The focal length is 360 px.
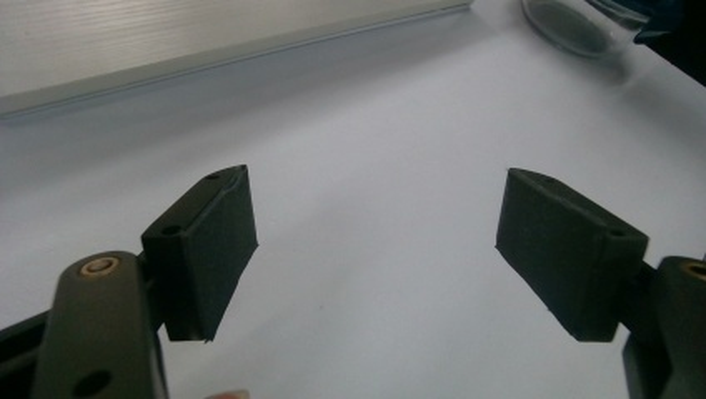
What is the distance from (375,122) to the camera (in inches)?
9.77

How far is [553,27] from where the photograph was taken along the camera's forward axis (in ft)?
1.29

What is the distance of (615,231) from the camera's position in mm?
74

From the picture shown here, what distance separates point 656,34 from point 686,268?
1.331ft

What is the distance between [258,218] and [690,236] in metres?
0.33

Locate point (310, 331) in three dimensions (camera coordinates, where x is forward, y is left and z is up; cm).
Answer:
(16.3, 1.9, -6.0)

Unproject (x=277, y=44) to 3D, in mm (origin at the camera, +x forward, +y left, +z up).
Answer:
(250, 53, 108)

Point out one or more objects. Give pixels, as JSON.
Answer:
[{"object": "clear round container", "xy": [575, 20]}]

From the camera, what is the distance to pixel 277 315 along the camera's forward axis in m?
0.16

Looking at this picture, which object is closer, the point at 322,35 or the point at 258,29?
the point at 258,29

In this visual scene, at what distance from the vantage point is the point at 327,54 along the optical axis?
0.27 meters

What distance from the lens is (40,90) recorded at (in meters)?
0.17

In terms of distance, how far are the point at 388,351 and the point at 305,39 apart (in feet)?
0.72

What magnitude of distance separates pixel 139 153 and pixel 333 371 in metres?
0.14

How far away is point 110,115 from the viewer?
19.2 cm

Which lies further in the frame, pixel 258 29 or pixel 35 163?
pixel 258 29

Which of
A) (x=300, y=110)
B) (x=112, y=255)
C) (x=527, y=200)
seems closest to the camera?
(x=112, y=255)

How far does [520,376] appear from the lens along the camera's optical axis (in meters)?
0.18
